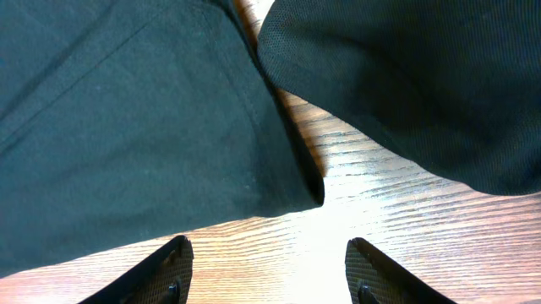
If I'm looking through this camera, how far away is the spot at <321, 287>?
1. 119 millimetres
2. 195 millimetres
2
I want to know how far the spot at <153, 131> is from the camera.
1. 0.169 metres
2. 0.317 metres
1
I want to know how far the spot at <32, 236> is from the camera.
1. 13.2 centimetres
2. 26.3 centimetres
2
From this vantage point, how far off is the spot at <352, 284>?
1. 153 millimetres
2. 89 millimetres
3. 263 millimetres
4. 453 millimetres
2
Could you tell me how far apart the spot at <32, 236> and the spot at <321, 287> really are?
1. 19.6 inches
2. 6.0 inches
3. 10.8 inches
3
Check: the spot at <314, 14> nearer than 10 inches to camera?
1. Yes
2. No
1
